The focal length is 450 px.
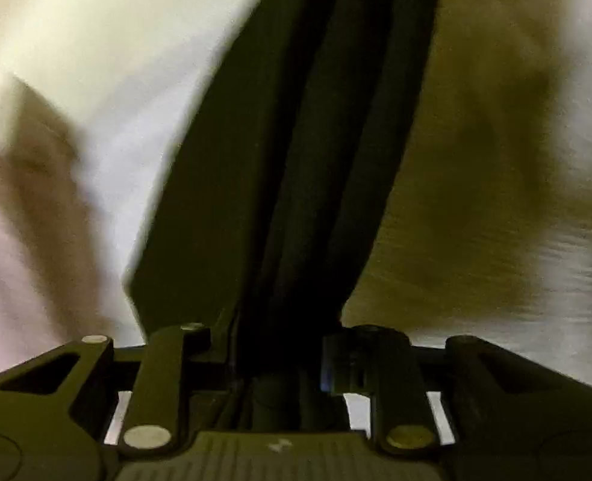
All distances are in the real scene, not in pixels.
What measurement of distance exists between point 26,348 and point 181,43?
1.400 feet

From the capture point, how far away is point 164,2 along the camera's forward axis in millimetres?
470

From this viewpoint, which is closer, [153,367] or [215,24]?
[153,367]

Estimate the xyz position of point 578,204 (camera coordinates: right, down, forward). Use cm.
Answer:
(18.1, -2.0, 24.6)

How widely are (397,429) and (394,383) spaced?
0.051 feet

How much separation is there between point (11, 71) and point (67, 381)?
0.682 m

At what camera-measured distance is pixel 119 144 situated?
55.3 centimetres

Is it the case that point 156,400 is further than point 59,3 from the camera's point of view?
No

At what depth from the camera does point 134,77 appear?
52.5cm

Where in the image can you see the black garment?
(312, 127)

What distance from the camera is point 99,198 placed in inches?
23.26

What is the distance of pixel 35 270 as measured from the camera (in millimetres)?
521

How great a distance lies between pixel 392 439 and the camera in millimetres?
64

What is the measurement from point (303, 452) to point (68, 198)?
2.112ft

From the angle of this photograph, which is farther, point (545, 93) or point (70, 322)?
point (70, 322)

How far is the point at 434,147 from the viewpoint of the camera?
312 millimetres

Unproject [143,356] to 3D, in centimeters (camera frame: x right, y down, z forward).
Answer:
(-3.4, 2.6, 9.3)

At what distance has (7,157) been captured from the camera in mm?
558
